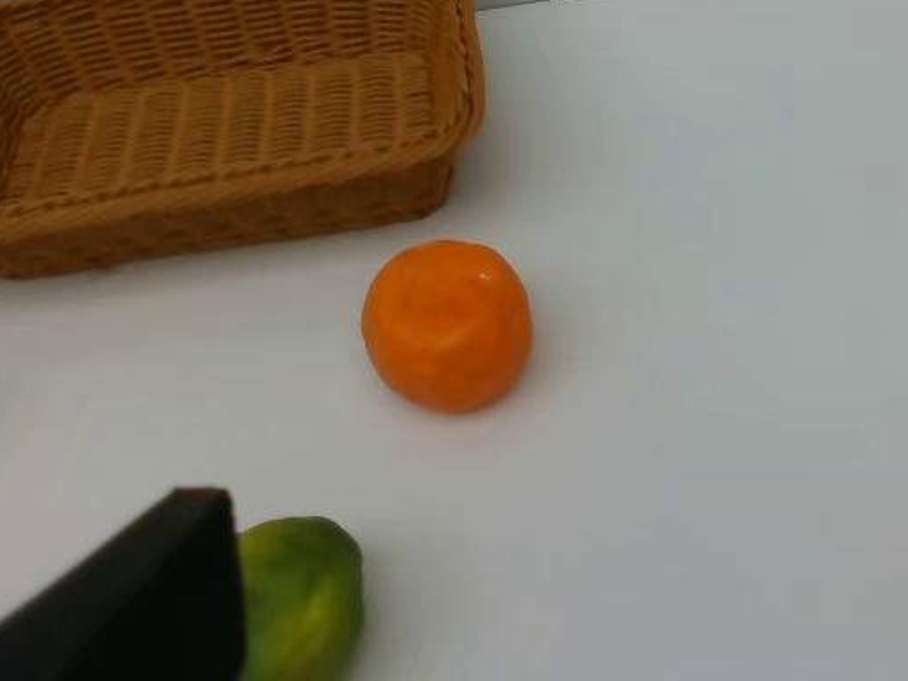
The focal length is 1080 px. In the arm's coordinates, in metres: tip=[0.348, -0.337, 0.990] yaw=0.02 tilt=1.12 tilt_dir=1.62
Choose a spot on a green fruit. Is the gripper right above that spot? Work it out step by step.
Green fruit: pixel (299, 597)
Going straight down, the gripper lands: below the image
Error right in the image ≈ -0.107 m
Error up in the image ≈ 0.102 m
Image right, in the arm's axes = (cos(yaw), sin(yaw)) = (cos(0.02), sin(0.02)) = (1.000, 0.020)
Image up, in the arm's axes = (-sin(yaw), cos(yaw)) = (-0.020, 1.000)
Move = error right · image right + error up · image up = -0.107 · (1.000, 0.020) + 0.102 · (-0.020, 1.000) = (-0.109, 0.100) m
Target = tip + move = (0.348, -0.337) + (-0.109, 0.100) = (0.239, -0.237) m
Distance to move = √((-0.109)² + 0.100²) = 0.148 m
Lined up (within 0.02 m)? 0.148 ≥ 0.02, so no
